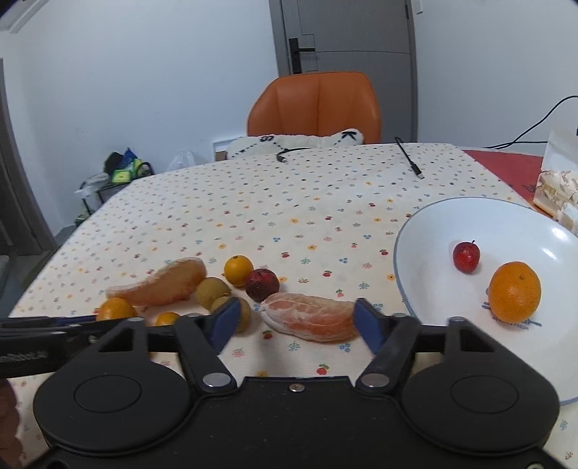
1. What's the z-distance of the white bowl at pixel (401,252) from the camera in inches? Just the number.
6.8
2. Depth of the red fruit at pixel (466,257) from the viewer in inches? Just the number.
7.1
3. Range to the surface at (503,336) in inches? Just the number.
5.3
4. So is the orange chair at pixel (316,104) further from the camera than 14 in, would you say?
Yes
